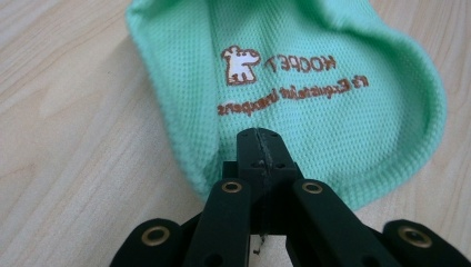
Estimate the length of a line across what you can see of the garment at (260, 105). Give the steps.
Actual span ≈ 13.5 cm
Edges: (160, 105), (446, 105)
Span in the image = 446 - 160 = 286 px
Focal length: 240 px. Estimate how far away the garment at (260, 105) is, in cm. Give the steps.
Depth = focal length · actual span / span in the image = 240 · 13.5 / 286 = 11.3 cm
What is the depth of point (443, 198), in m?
0.12
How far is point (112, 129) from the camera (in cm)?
11.1
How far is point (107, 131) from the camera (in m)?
0.11
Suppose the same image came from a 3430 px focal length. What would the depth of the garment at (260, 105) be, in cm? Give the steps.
Depth = focal length · actual span / span in the image = 3430 · 13.5 / 286 = 161.9 cm
